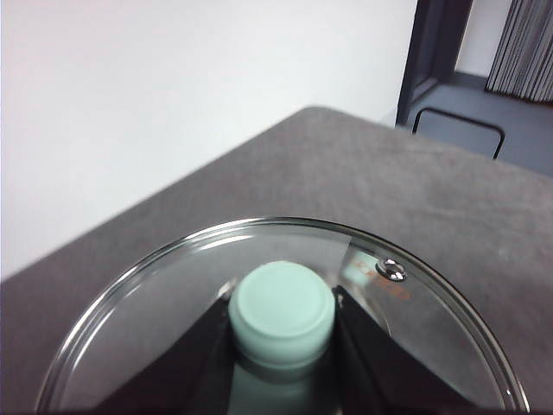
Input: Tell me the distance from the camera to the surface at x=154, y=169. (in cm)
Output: 67.2 centimetres
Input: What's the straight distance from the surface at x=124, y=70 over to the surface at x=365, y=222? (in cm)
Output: 42.8 centimetres
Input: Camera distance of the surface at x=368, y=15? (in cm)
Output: 106.7 centimetres
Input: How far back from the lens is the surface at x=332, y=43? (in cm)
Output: 96.9 centimetres
